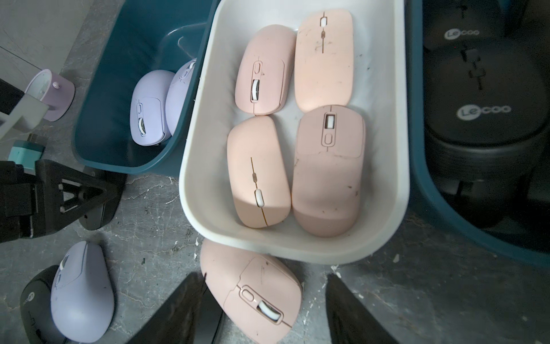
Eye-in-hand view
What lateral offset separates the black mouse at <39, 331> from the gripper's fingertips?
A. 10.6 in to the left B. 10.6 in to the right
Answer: A
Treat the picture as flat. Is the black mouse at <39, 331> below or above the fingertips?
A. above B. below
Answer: B
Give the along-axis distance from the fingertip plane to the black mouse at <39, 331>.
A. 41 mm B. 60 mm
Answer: B
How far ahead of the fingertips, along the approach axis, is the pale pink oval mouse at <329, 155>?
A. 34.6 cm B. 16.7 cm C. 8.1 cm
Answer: C
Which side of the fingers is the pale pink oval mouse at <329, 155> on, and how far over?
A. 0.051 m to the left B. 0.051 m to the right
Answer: B
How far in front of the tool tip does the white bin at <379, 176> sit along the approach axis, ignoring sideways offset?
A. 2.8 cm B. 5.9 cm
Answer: B
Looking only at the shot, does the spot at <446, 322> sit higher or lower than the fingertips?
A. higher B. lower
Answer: B
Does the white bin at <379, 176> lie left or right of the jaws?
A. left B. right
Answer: B
